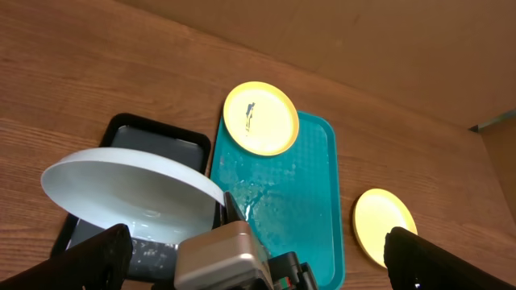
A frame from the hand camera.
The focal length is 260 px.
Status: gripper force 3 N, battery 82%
[request] Give the along-axis distance from the fingertip plane to the spot at 129,193. Answer in mm.
[reply] 143
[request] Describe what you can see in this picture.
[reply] A gripper is at a tilted white dish over a black tray, beside a teal tray with a yellow dish on it, and another yellow dish sits on the brown wood-look surface.
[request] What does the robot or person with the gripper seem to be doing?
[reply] It seems to be moving dishes and sorting them onto trays.
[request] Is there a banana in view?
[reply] No, there isn't.
[request] Relative to my gripper, is the spot at 129,193 on the left or the right?
[reply] left
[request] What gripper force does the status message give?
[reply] 3 N
